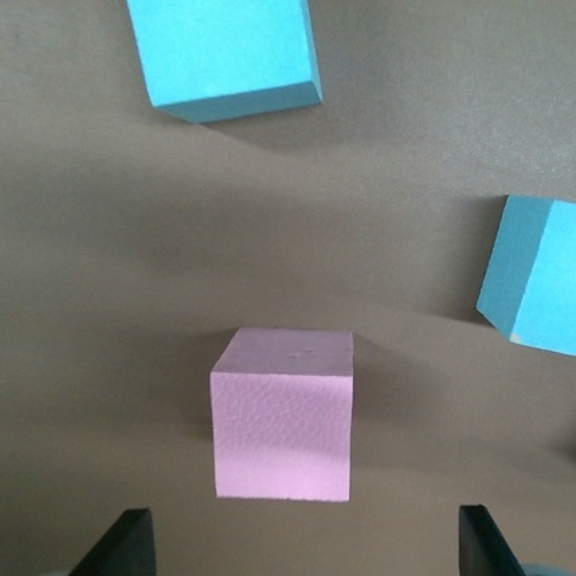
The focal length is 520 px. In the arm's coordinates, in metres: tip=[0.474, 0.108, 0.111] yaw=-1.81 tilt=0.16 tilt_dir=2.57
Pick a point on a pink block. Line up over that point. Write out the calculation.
Pink block: at (282, 414)
Spot straight below the gripper: (319, 439)
Gap right in the picture ≈ -0.015 m
Gap up in the picture ≈ 0.012 m
Picture right, in the arm's axes = (cos(yaw), sin(yaw)) = (cos(-1.81), sin(-1.81)) = (-0.237, -0.972)
Picture up, in the arm's axes = (-sin(yaw), cos(yaw)) = (0.972, -0.237)
Move = gap right × picture right + gap up × picture up = -0.015 × (-0.237, -0.972) + 0.012 × (0.972, -0.237) = (0.015, 0.012) m
New position = tip + move = (0.474, 0.108) + (0.015, 0.012) = (0.489, 0.120) m
Length of the move = √(0.015² + 0.012²) = 0.019 m
Lined up already (within 0.02 m)? 0.019 < 0.02, so yes
